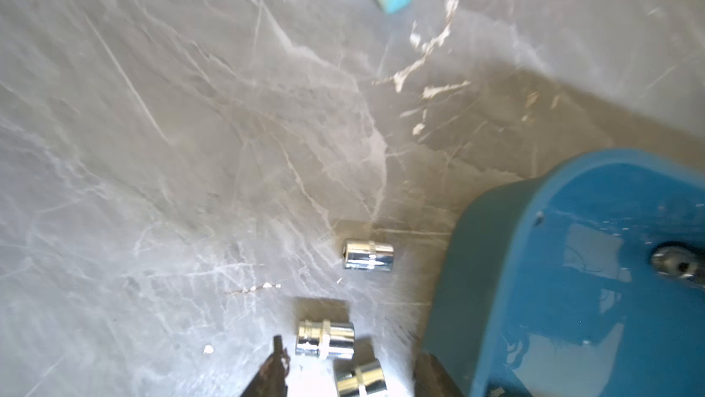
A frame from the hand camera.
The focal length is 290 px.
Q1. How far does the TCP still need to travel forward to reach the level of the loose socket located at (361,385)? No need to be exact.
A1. About 1 in.

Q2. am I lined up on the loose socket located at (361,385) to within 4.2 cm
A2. No.

